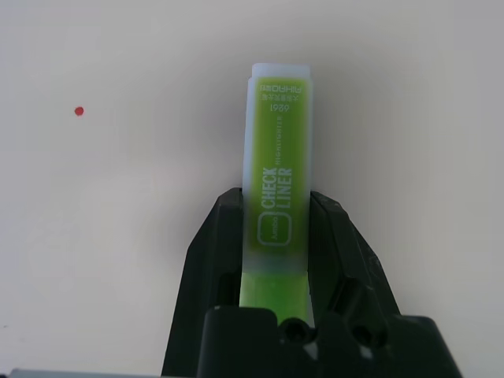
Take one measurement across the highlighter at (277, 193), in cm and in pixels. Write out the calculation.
Real size ≈ 2.2 cm
Edges: (243, 192), (309, 194)
Apparent size = √((309 - 243)² + (194 - 192)²) = 66 px
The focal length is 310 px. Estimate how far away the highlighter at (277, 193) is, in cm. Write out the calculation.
Depth = focal length × real size / apparent size = 310 × 2.2 / 66 = 10.3 cm
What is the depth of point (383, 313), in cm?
6.8
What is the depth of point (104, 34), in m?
0.14
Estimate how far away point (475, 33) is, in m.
0.11
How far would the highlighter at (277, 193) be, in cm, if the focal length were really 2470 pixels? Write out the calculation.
Depth = focal length × real size / apparent size = 2470 × 2.2 / 66 = 82.3 cm
